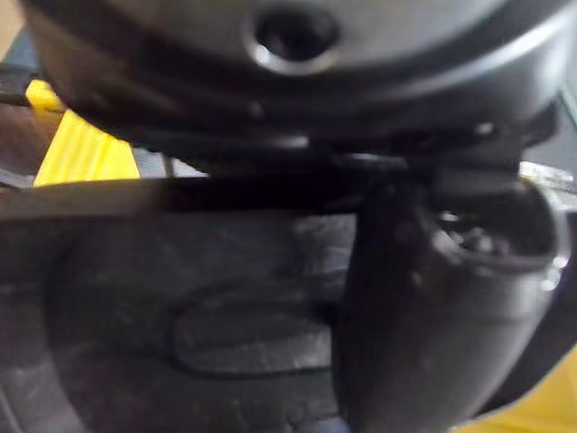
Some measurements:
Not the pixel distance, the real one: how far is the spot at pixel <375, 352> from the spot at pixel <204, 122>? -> 57 mm
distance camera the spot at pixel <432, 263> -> 44 mm
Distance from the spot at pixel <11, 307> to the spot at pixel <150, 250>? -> 57 mm
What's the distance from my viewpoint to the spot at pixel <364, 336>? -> 64 mm
